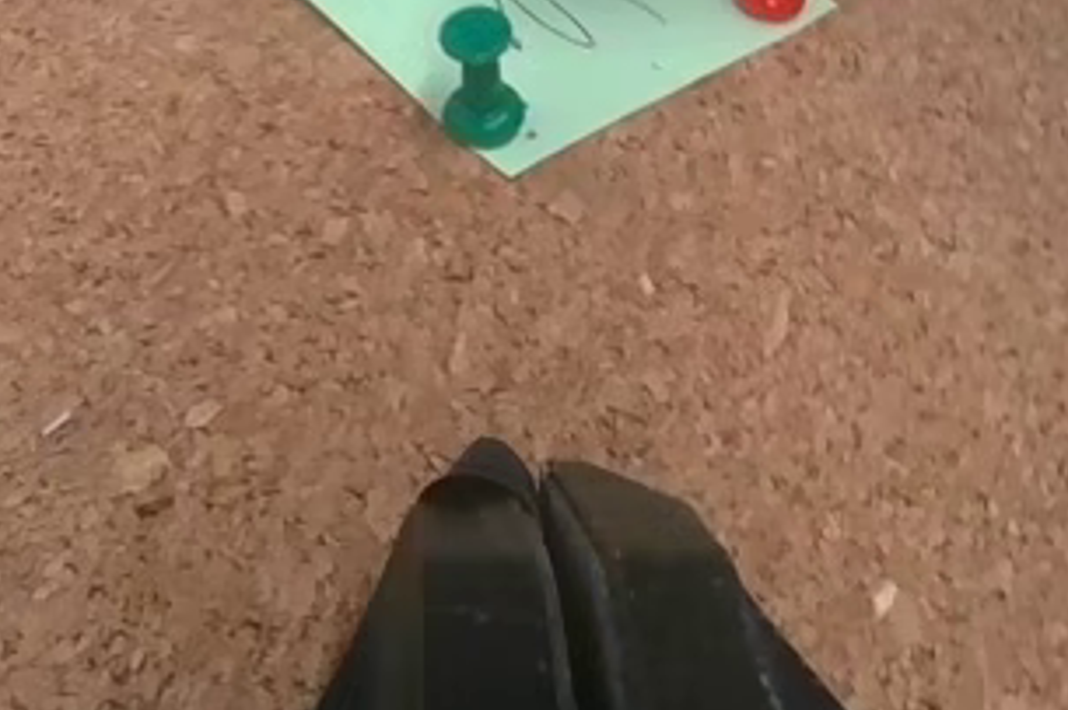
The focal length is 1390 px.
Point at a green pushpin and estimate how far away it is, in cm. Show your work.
Pixel: (481, 117)
Endpoints: (478, 8), (484, 147)
Apparent span = √((484 − 478)² + (147 − 8)²) = 139 px
Actual span ≈ 1.4 cm
Distance from the camera = focal length × actual span / apparent span = 1390 × 1.4 / 139 = 14.0 cm
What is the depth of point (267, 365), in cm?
11.5
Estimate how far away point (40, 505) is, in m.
0.10
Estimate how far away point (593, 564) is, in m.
0.08
